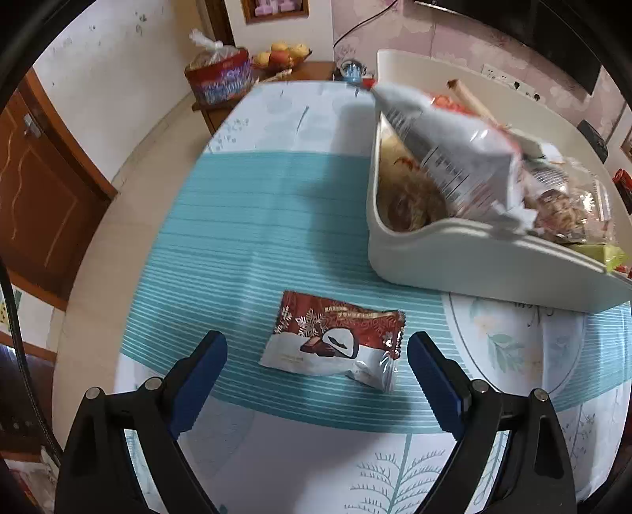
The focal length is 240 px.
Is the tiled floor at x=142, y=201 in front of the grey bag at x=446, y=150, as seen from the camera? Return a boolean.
False
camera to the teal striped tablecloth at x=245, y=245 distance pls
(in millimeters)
184 millimeters.
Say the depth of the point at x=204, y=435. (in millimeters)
125 millimeters.
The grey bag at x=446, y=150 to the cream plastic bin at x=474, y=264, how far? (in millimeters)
61 millimeters.
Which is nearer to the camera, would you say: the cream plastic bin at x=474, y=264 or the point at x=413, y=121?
The point at x=413, y=121.
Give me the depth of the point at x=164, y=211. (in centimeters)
112.2 centimeters.
